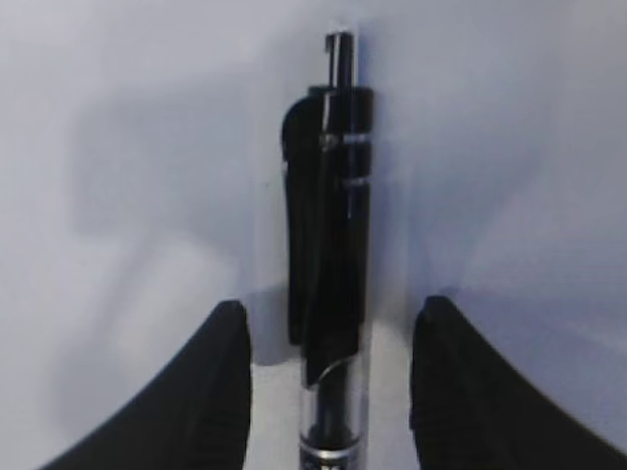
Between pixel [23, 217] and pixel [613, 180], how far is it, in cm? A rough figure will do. 11
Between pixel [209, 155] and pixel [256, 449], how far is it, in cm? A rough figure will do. 6
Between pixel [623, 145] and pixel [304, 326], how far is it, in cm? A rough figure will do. 7
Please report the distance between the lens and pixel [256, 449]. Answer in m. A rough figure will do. 0.14
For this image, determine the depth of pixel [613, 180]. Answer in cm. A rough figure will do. 12
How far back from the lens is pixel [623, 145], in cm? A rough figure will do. 11
